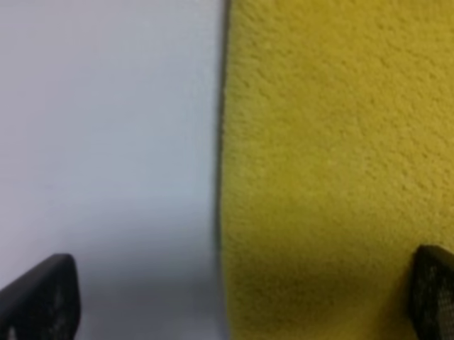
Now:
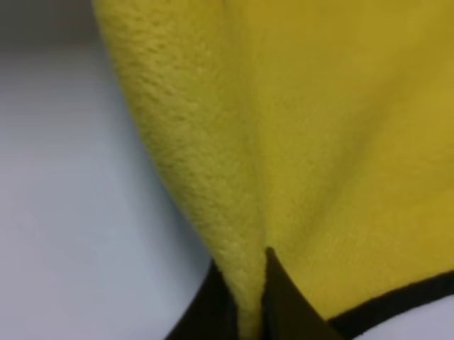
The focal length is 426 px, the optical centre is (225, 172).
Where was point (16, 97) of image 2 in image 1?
out of view
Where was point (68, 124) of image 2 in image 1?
out of view
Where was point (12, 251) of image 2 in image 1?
out of view
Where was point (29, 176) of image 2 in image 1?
out of view
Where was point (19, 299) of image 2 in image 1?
out of view
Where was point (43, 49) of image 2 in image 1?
out of view
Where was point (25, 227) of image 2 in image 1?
out of view
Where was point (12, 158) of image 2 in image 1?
out of view
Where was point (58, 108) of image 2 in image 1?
out of view
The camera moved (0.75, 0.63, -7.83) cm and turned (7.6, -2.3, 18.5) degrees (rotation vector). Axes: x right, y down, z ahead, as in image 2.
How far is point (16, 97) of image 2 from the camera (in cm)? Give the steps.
Same point in image 1: out of view, so can't triangulate
Depth ~ 17.5 cm
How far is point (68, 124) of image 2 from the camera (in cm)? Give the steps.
Same point in image 1: out of view, so can't triangulate
Depth ~ 17.7 cm
